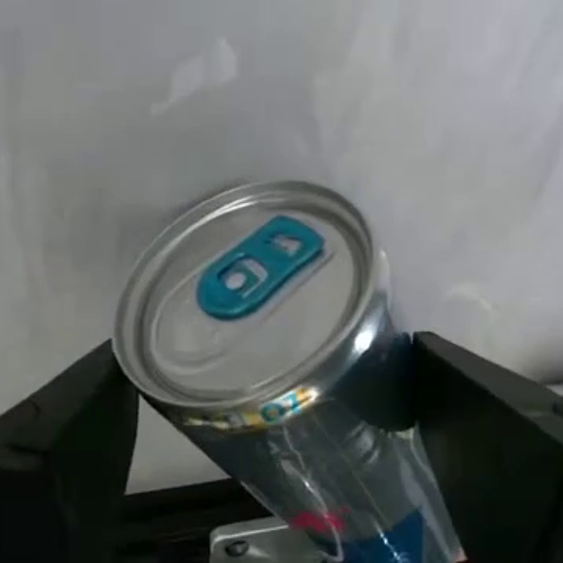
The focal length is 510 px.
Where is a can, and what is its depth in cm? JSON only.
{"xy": [260, 344], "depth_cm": 8.2}
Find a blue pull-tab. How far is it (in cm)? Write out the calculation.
Pixel: (249, 272)
Edge pixels: (204, 312), (304, 226)
Span in the image = sqrt((304 - 204)^2 + (312 - 226)^2) = 132 px
Real span: about 2.4 cm
Distance from the camera = focal length * real span / span in the image = 510 * 2.4 / 132 = 9.3 cm
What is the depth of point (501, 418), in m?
0.073
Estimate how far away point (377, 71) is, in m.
0.104
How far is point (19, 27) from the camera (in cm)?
8.8
